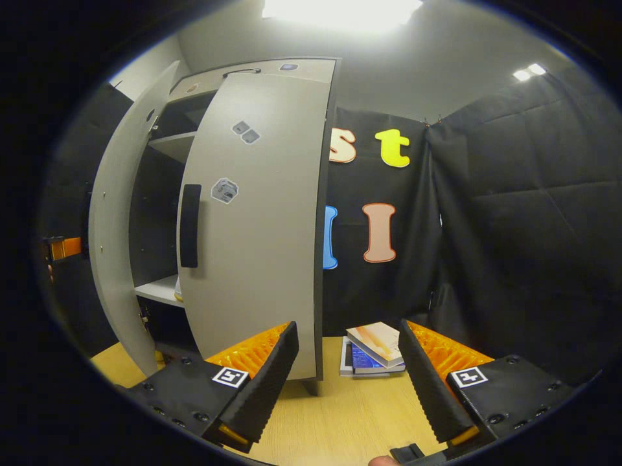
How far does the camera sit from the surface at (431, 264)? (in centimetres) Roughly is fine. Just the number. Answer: 93
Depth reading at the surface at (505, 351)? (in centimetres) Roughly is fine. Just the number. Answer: 38
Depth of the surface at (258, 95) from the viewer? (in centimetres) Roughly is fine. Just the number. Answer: 33
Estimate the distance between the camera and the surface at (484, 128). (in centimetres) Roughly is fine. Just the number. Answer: 55
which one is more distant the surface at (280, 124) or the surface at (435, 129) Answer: surface at (435, 129)
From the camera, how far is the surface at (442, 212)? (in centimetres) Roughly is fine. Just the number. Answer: 90
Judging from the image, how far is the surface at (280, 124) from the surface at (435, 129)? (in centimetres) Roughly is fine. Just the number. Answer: 107
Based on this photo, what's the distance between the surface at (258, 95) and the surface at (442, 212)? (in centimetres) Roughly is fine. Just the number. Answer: 99
